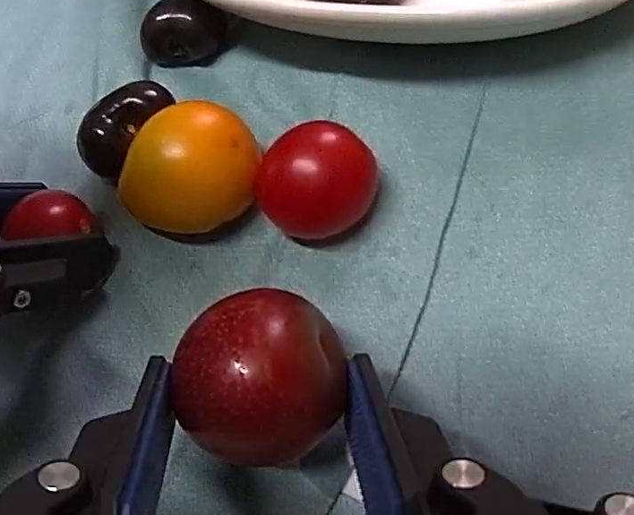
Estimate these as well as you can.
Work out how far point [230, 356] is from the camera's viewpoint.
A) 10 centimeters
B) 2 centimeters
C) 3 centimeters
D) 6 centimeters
A
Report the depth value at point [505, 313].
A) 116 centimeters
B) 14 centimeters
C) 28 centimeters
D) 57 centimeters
B
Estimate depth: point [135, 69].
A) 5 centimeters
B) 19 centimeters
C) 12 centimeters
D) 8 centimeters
B
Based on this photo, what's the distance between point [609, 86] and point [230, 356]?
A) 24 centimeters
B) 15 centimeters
B
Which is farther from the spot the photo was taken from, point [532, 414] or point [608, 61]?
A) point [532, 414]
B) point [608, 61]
B
